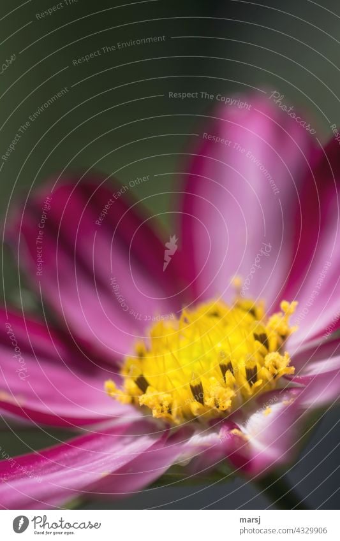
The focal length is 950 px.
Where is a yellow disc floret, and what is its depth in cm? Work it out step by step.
Pixel: (206, 360)
Opposite edges: (111, 395), (295, 328)
Size in the image = √((295 - 111)² + (395 - 328)²) = 196 px
Physical size ≈ 1.5 cm
Distance from the camera = focal length · physical size / size in the image = 950 · 1.5 / 196 = 7.3 cm
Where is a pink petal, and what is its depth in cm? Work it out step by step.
Pixel: (243, 199)
Opposite edges: (222, 295), (263, 98)
Size in the image = √((263 - 222)² + (295 - 98)²) = 201 px
Physical size ≈ 1.6 cm
Distance from the camera = focal length · physical size / size in the image = 950 · 1.6 / 201 = 7.6 cm
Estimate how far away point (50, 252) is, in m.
0.076
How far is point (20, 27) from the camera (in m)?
0.080
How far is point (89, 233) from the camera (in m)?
0.077
